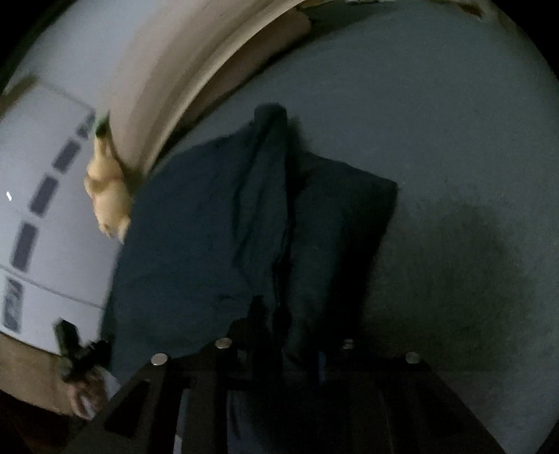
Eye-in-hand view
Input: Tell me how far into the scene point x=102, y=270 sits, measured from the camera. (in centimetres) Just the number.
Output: 114.3
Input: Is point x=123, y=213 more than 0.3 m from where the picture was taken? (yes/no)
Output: Yes.
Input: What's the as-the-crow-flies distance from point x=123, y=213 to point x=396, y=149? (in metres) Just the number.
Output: 0.729
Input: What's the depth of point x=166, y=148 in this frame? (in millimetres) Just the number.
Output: 591
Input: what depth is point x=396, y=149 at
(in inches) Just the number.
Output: 5.7
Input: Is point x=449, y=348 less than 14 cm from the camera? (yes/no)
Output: Yes.
